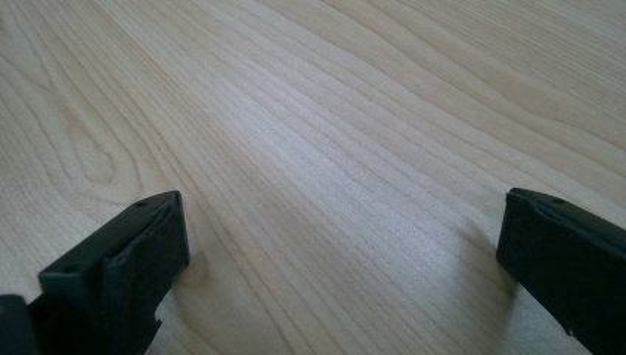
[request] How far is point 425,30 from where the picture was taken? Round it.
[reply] It's about 6 inches away.
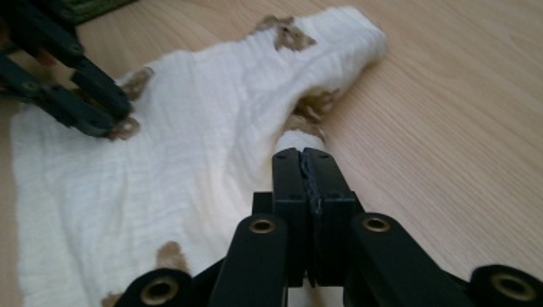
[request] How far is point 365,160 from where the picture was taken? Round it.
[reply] It's about 7 inches away.
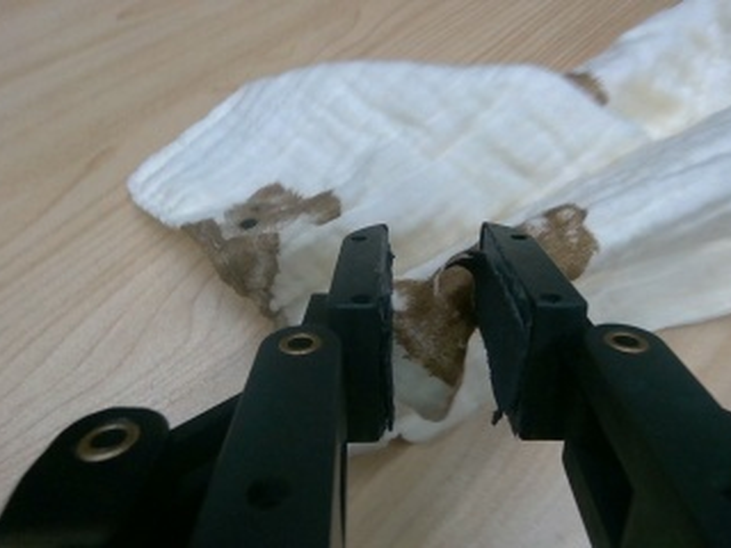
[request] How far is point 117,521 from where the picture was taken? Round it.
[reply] It's about 2 inches away.
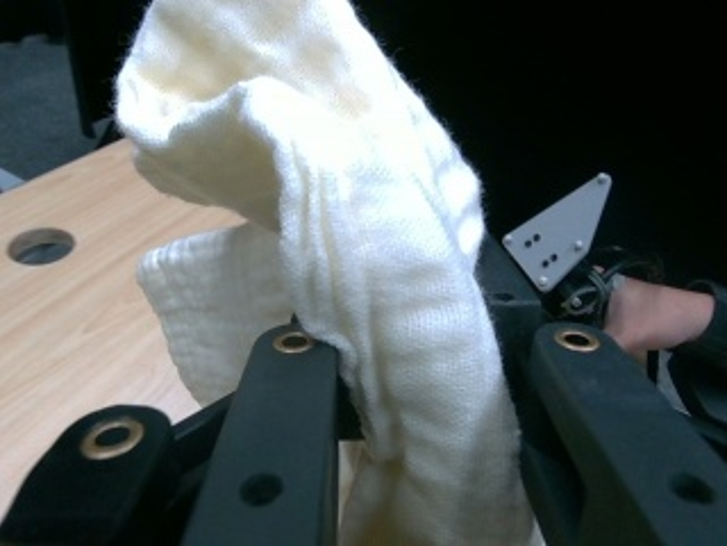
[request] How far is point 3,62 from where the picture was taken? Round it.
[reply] It's about 76 inches away.
